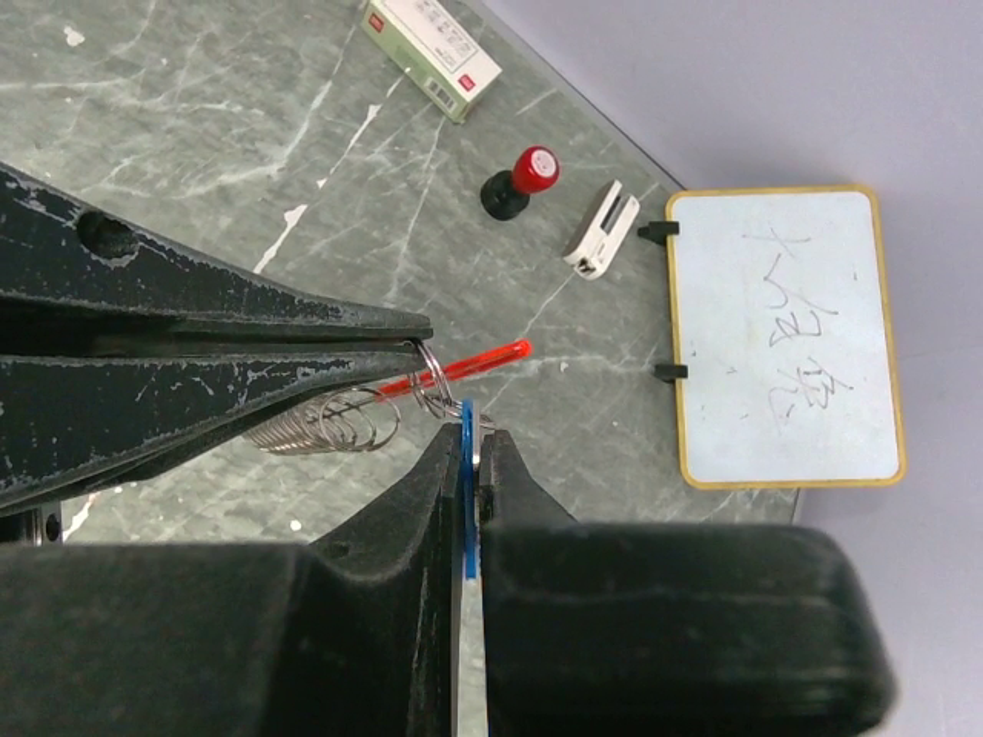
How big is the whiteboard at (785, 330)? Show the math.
True size ≈ 29.4 cm
Edge pixels: (777, 190), (794, 484)
Size in pixels = sqrt((794 - 777)^2 + (484 - 190)^2) = 294 px
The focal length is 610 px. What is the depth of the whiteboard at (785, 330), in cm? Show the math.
Depth = focal length * true size / size in pixels = 610 * 29.4 / 294 = 61.0 cm
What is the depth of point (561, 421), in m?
0.545
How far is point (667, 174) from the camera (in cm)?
68.3
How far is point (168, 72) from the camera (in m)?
0.428
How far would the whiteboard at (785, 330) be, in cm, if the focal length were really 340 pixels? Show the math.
Depth = focal length * true size / size in pixels = 340 * 29.4 / 294 = 34.0 cm
